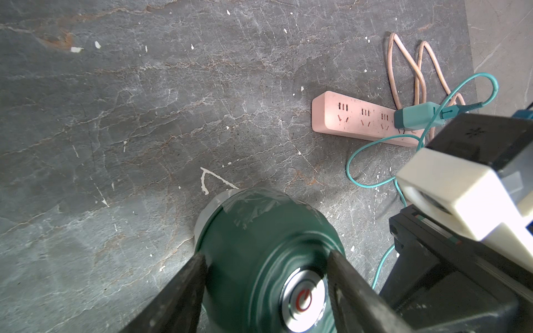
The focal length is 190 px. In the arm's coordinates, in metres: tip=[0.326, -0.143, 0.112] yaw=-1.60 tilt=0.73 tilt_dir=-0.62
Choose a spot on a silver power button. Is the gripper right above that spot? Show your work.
Silver power button: at (303, 300)
Spot straight below the gripper: (265, 264)
Error right in the picture ≈ 0.012 m
Error up in the picture ≈ -0.012 m
Picture right, in the arm's axes = (cos(yaw), sin(yaw)) = (cos(-1.60), sin(-1.60)) = (-0.029, -1.000)
Picture up, in the arm's axes = (-sin(yaw), cos(yaw)) = (1.000, -0.029)
Move = error right × picture right + error up × picture up = 0.012 × (-0.029, -1.000) + (-0.012) × (1.000, -0.029) = (-0.012, -0.012) m
Goal = tip + move = (0.326, -0.143) + (-0.012, -0.012) = (0.314, -0.155) m
Length of the move = √((-0.012)² + (-0.012)²) = 0.017 m
Lined up (within 0.02 m)? 0.017 < 0.02, so yes
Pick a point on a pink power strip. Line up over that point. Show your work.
Pink power strip: at (354, 115)
Spot straight below the gripper: (265, 264)
Error right in the picture ≈ 0.162 m
Error up in the picture ≈ 0.119 m
Picture right, in the arm's axes = (cos(yaw), sin(yaw)) = (cos(-1.60), sin(-1.60)) = (-0.029, -1.000)
Picture up, in the arm's axes = (-sin(yaw), cos(yaw)) = (1.000, -0.029)
Move = error right × picture right + error up × picture up = 0.162 × (-0.029, -1.000) + 0.119 × (1.000, -0.029) = (0.114, -0.165) m
Goal = tip + move = (0.326, -0.143) + (0.114, -0.165) = (0.440, -0.308) m
Length of the move = √(0.114² + (-0.165)²) = 0.201 m
Lined up before the move (within 0.02 m)? 0.201 ≥ 0.02, so no
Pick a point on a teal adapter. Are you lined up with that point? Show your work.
Teal adapter: at (415, 115)
Spot straight below the gripper: (265, 264)
Error right in the picture ≈ 0.248 m
Error up in the picture ≈ 0.123 m
Picture right, in the arm's axes = (cos(yaw), sin(yaw)) = (cos(-1.60), sin(-1.60)) = (-0.029, -1.000)
Picture up, in the arm's axes = (-sin(yaw), cos(yaw)) = (1.000, -0.029)
Move = error right × picture right + error up × picture up = 0.248 × (-0.029, -1.000) + 0.123 × (1.000, -0.029) = (0.116, -0.252) m
Goal = tip + move = (0.326, -0.143) + (0.116, -0.252) = (0.442, -0.395) m
Length of the move = √(0.116² + (-0.252)²) = 0.277 m
Lined up (within 0.02 m)? 0.277 ≥ 0.02, so no
